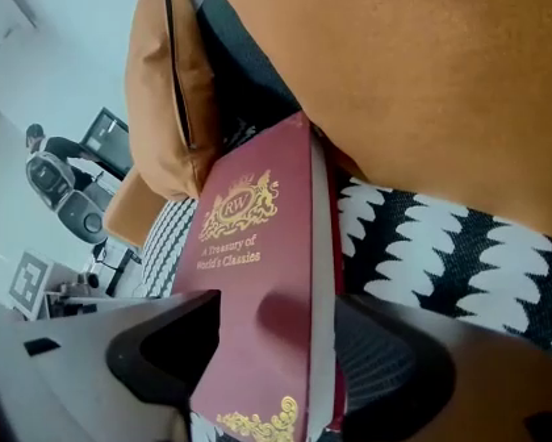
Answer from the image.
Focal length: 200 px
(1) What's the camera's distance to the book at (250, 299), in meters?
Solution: 0.14 m
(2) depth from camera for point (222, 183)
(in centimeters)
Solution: 23 cm
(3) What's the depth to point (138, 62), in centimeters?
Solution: 26 cm
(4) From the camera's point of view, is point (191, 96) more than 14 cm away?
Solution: yep
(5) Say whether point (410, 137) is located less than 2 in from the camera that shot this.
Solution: nope
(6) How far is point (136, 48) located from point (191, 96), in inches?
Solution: 8 in
